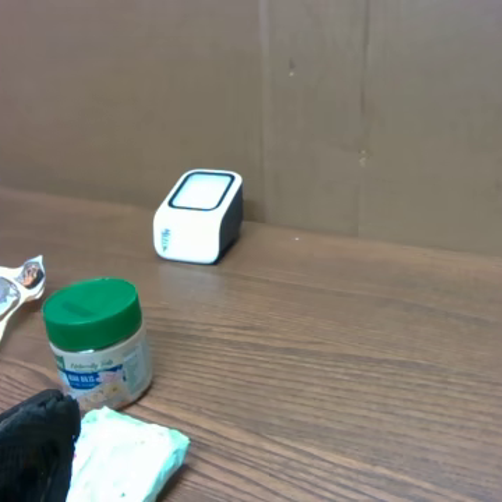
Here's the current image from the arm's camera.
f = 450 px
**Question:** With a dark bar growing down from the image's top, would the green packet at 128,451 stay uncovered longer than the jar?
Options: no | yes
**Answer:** yes

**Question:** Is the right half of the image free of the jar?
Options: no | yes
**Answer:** yes

